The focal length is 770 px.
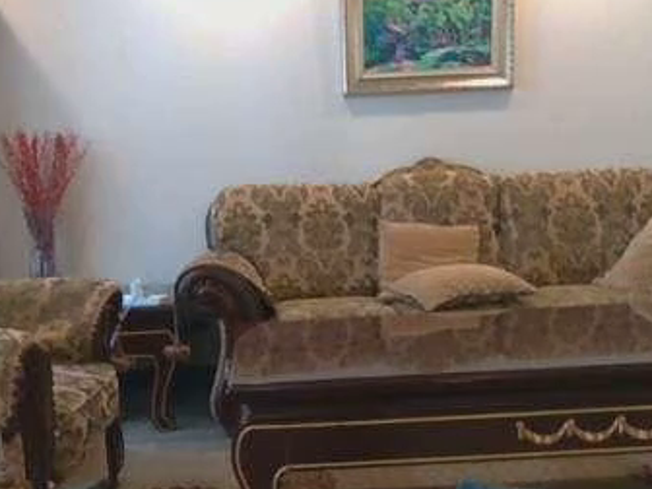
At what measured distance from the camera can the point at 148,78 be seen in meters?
3.65

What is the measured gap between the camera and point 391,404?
163.6 centimetres

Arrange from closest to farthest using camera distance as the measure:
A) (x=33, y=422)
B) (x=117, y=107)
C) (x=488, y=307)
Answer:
1. (x=33, y=422)
2. (x=488, y=307)
3. (x=117, y=107)

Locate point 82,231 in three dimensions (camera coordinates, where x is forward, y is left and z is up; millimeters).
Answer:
(3640, 1181, 64)

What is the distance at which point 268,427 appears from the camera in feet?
5.30

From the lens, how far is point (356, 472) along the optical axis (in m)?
2.44

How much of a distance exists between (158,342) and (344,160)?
4.532 ft

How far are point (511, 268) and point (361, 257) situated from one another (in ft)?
2.16

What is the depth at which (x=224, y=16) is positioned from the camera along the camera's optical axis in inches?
144.37

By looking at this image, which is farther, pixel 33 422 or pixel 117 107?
pixel 117 107

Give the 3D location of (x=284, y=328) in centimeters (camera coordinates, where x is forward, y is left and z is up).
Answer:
(225.9, 12.4, -25.1)

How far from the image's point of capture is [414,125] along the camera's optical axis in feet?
12.41

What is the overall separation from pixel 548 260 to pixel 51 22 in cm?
252.8

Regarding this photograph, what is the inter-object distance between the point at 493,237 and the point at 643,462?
129.7 centimetres

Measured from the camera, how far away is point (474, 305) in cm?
288.1

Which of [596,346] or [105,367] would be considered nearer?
[596,346]

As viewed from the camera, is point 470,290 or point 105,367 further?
point 470,290

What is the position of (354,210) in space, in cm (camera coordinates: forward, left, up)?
(348.4, -12.0, 14.6)

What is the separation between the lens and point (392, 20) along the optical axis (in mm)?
3735

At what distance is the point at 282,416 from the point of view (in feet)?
5.31

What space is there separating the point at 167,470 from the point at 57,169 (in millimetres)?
1692

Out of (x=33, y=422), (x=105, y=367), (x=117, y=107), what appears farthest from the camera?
(x=117, y=107)

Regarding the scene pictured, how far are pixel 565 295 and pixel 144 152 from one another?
78.76 inches
